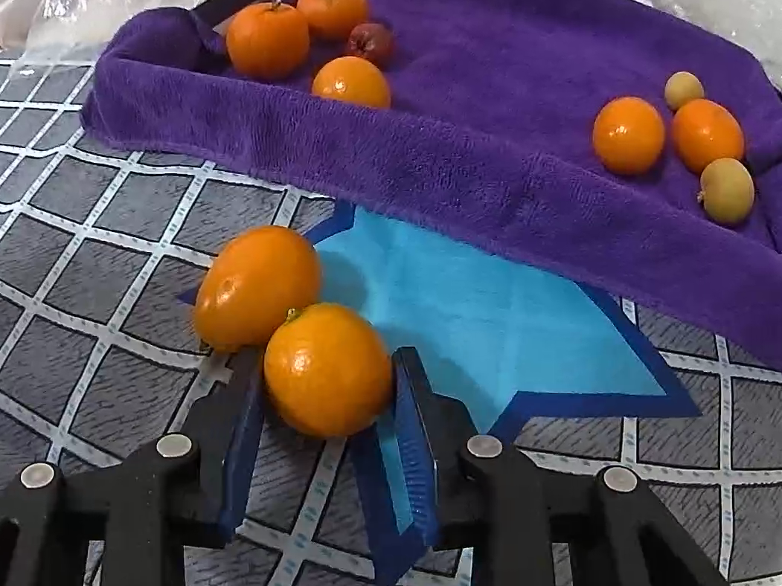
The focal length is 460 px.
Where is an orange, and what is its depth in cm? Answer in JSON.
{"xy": [326, 366], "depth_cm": 10.4}
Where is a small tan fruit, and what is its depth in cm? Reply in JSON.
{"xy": [681, 87], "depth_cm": 18.0}
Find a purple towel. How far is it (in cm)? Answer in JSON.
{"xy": [507, 60], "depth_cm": 22.2}
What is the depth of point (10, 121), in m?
0.238
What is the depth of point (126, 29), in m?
0.199
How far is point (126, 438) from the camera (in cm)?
11.6
